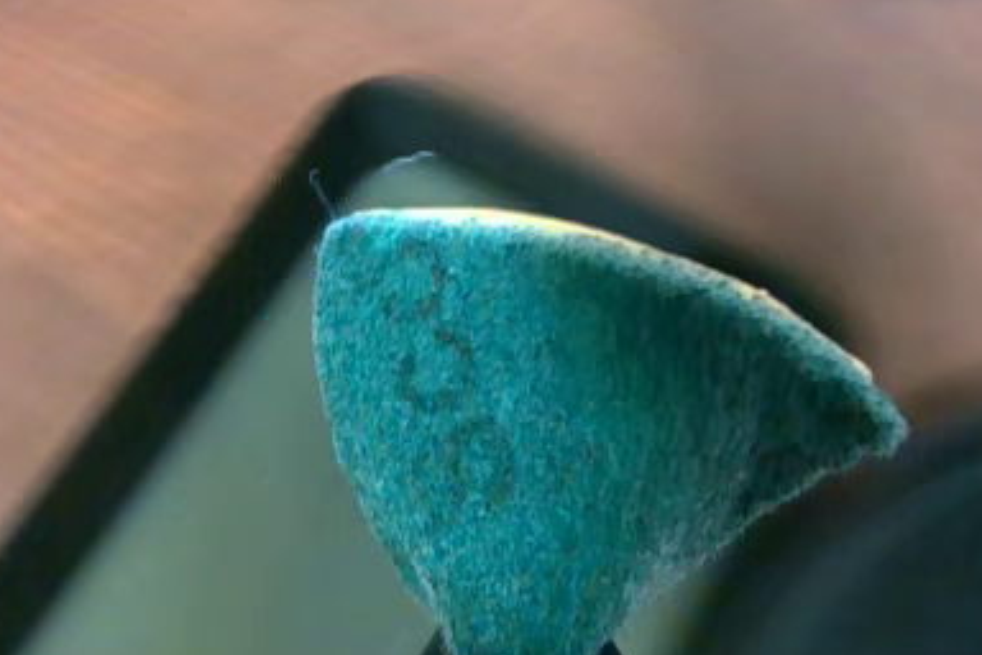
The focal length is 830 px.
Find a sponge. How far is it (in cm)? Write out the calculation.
Pixel: (592, 400)
Edge pixels: (346, 218), (677, 578)
Span in pixels = √((677 - 346)² + (578 - 218)²) = 489 px
Real span ≈ 4.7 cm
Distance from the camera = focal length · real span / span in pixels = 830 · 4.7 / 489 = 8.0 cm
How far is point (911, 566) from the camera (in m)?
0.26
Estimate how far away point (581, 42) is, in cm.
32.5
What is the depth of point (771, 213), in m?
0.30
